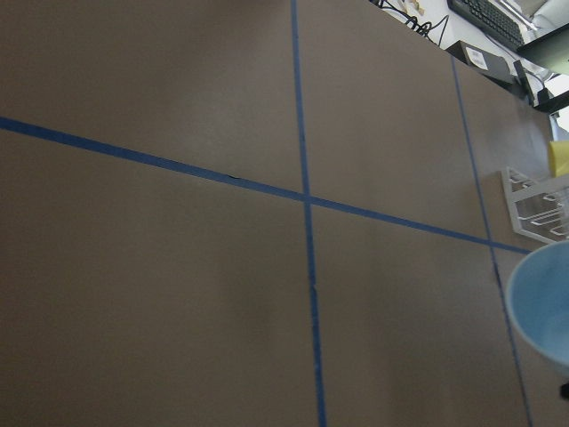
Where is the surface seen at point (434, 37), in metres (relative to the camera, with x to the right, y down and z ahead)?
(0.377, -0.449, 1.042)

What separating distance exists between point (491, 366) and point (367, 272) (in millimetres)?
262

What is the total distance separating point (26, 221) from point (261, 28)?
36.6cm

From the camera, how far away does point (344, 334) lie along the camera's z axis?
0.46 m

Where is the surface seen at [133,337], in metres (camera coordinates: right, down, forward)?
(-0.121, 0.097, 0.331)

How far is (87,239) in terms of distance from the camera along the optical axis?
13.09 inches

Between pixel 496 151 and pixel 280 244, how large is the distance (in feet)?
1.95

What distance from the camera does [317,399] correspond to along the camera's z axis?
412 mm

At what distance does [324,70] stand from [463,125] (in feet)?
1.13

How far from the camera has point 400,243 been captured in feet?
1.85

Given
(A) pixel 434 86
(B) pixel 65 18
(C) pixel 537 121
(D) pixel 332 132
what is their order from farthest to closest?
(C) pixel 537 121, (A) pixel 434 86, (D) pixel 332 132, (B) pixel 65 18

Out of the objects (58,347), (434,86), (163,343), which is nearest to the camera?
(58,347)

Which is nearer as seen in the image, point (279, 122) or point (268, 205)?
point (268, 205)

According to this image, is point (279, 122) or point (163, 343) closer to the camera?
point (163, 343)

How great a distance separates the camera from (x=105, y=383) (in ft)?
1.01

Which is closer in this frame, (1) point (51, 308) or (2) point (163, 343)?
(1) point (51, 308)

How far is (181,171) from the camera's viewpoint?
0.40 m

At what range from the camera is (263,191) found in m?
0.45

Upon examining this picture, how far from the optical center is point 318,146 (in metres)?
0.53

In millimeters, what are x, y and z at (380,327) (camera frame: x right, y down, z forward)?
(113, 133, 492)

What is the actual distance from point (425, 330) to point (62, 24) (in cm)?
52.8

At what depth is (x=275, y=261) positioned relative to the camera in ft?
1.42
